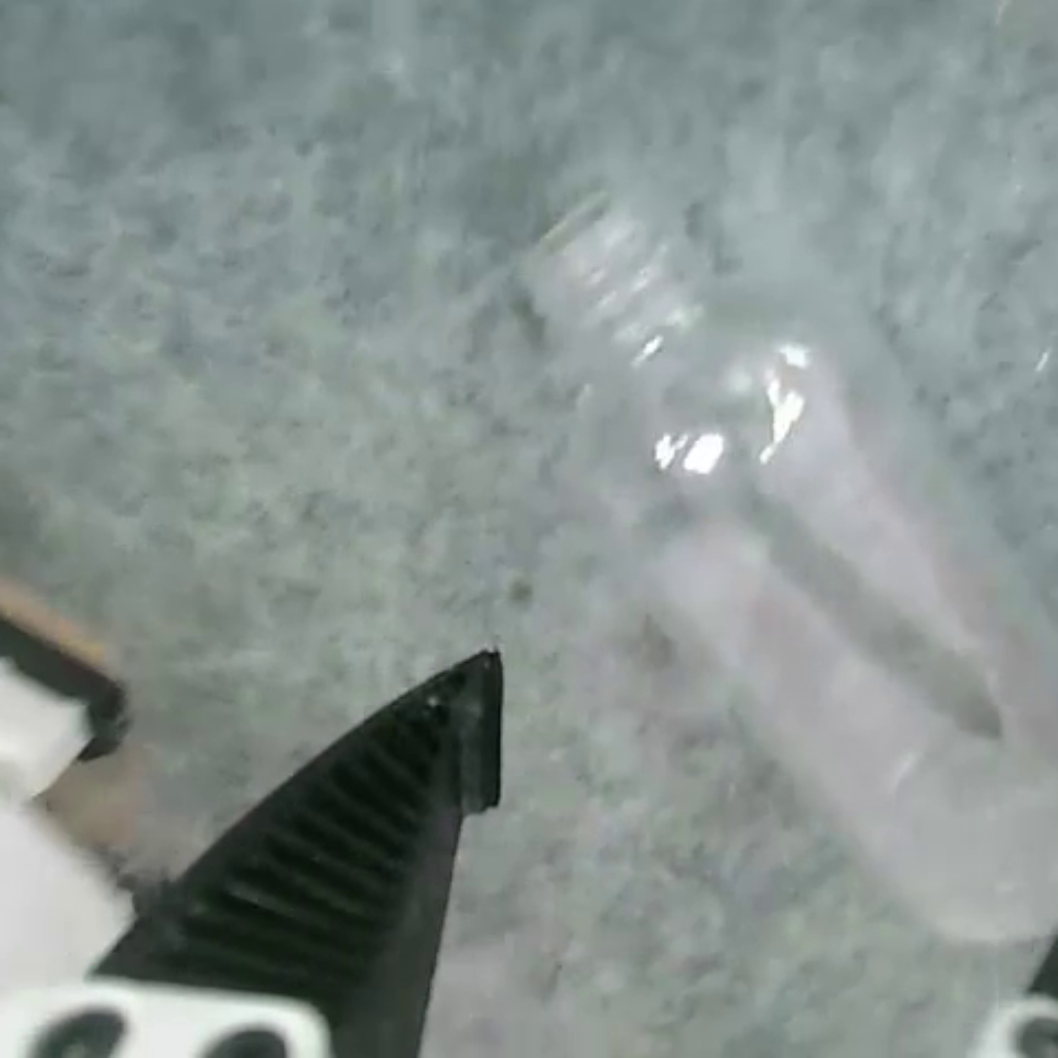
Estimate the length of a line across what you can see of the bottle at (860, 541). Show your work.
Physical size ≈ 5.2 cm
Opposite edges: (683, 648), (957, 483)
Apparent size = √((957 - 683)² + (648 - 483)²) = 320 px
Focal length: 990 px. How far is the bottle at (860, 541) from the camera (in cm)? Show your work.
Distance = focal length · physical size / apparent size = 990 · 5.2 / 320 = 16.1 cm
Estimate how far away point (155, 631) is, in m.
0.186
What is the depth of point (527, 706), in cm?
18.1
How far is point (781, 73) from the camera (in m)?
0.130
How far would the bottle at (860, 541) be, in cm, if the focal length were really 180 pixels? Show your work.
Distance = focal length · physical size / apparent size = 180 · 5.2 / 320 = 2.9 cm
